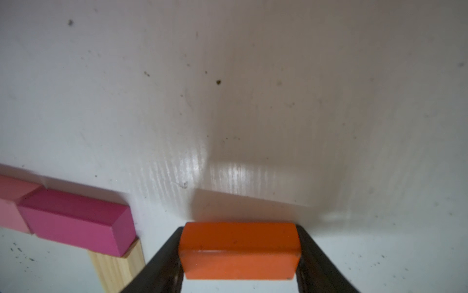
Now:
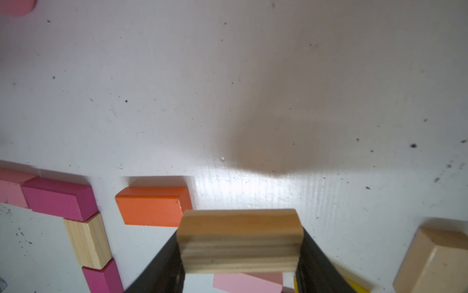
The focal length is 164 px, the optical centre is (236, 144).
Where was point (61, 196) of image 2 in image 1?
[86, 223]
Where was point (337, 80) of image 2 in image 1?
out of view
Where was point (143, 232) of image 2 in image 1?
hidden
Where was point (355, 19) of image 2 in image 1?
out of view
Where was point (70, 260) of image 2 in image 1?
[91, 288]
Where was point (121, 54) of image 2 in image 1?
out of view
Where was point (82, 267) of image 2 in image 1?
out of view
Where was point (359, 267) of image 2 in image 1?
out of view
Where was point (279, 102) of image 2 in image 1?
out of view
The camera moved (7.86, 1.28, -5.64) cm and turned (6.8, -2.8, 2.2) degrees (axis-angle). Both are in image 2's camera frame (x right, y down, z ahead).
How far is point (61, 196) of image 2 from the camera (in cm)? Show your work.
Match in image 1: (86, 223)
Lens distortion: small, but non-square pixels can throw off triangulation
Depth by eye ≈ 14.8 cm
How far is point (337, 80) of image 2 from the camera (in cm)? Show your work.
Match in image 1: out of view, so can't triangulate
Depth by eye ≈ 10.2 cm
